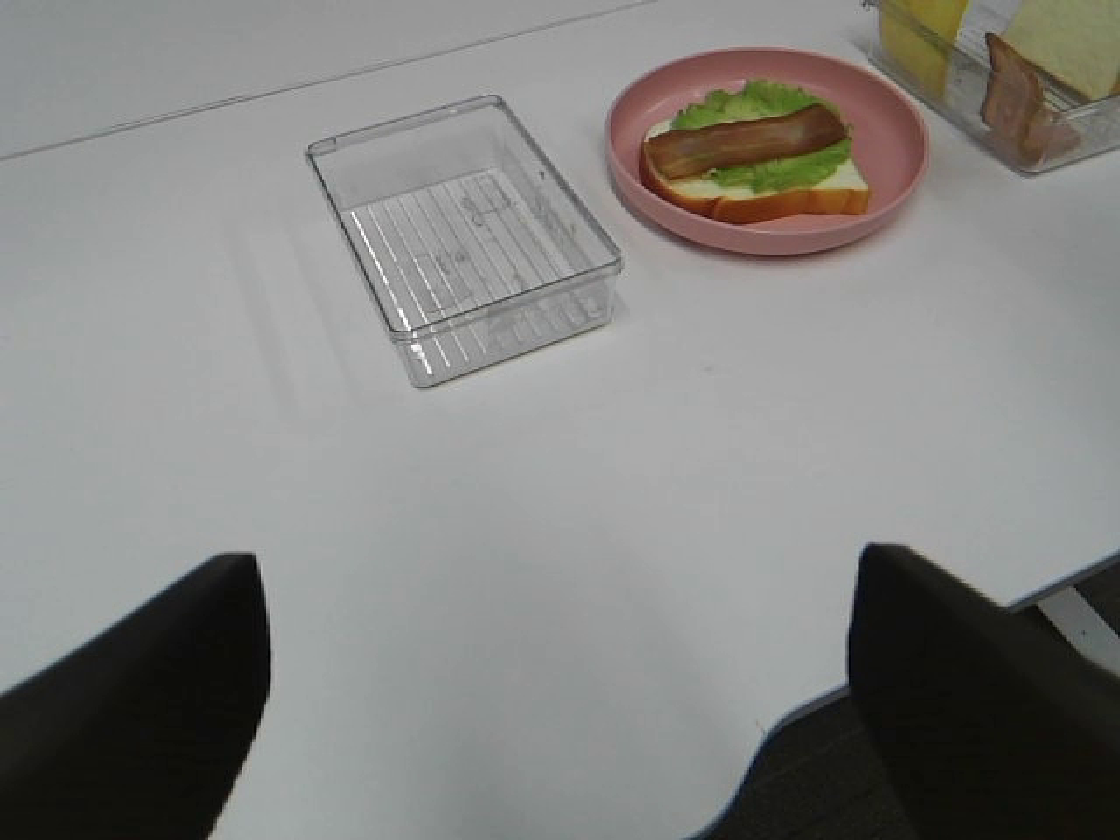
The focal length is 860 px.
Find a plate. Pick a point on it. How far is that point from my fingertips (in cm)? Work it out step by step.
Where the fingertips would meet: pixel (556, 609), depth ≈ 12.1 cm
Plate: pixel (888, 126), depth ≈ 58.5 cm
Forward = object depth - fingertip depth = 58.5 - 12.1 = 46.4 cm
Right of the fingertips ≈ 22.3 cm
Down from the fingertips ≈ -20.3 cm
Straight-line distance = √(forward² + right² + down²) = √(46.4² + 22.3² + (-20.3)²) = 55.3 cm
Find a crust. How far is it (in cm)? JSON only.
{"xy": [741, 210], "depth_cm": 54.0}
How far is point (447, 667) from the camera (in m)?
0.367
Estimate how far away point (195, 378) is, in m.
0.482
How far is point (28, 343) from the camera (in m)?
0.502
